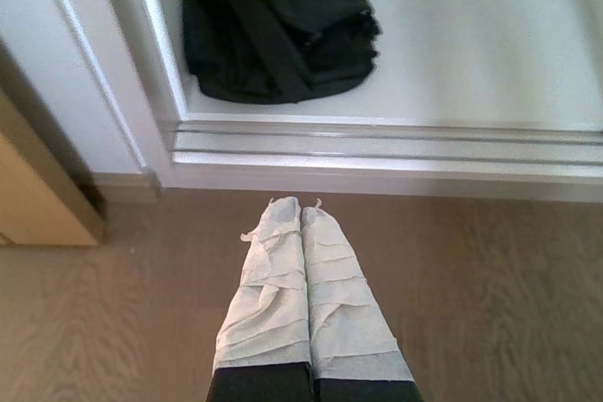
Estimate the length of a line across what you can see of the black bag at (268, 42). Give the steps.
Real span ≈ 33.4 cm
Opposite edges: (184, 42), (371, 42)
Span in the image = 371 − 184 = 187 px
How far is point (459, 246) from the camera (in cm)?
76.9
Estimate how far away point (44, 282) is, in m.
0.760
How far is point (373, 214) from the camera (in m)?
0.799
